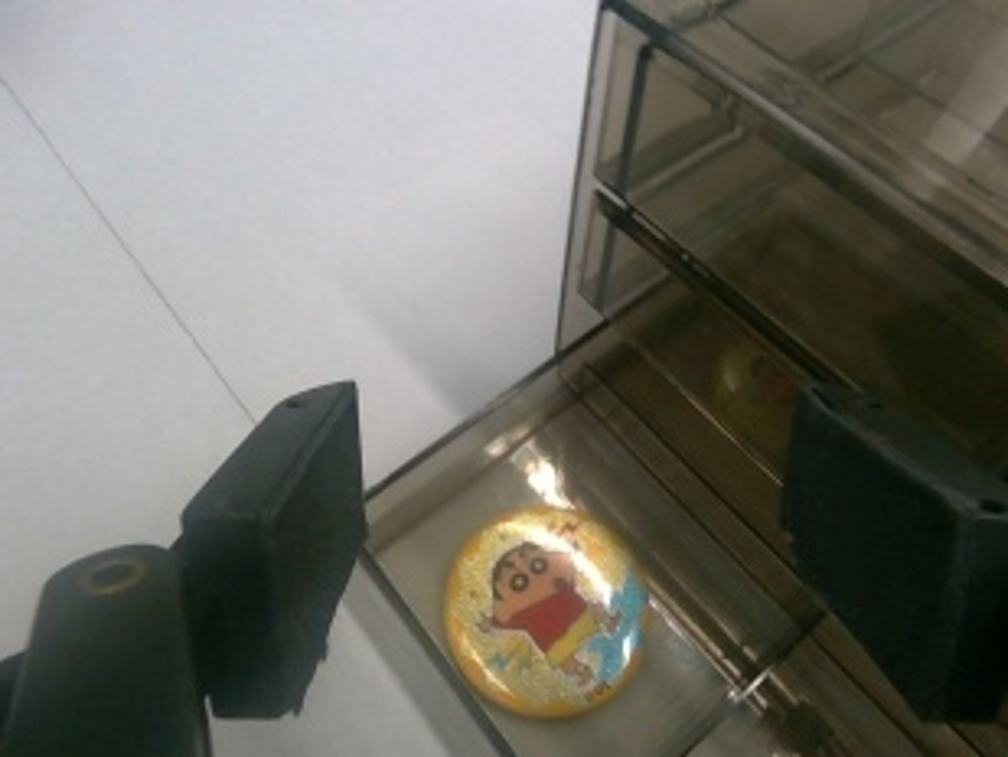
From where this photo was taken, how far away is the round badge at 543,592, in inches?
From the lens, the round badge at 543,592 is about 5.9 in away.

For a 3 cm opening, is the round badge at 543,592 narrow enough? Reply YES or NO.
NO

